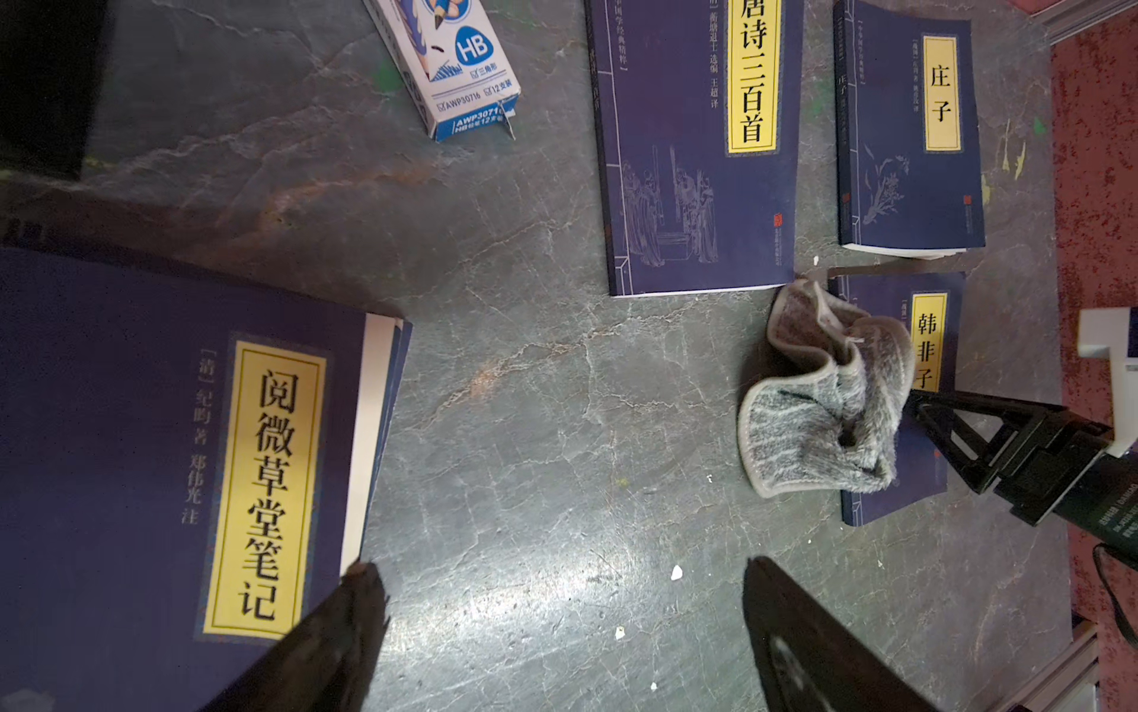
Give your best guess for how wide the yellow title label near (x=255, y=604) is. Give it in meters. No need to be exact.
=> 0.03 meters.
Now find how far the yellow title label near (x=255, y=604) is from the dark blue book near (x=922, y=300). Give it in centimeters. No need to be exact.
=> 48 centimeters.
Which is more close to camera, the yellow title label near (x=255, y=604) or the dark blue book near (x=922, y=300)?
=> The yellow title label.
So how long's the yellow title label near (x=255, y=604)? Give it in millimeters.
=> 94 millimeters.
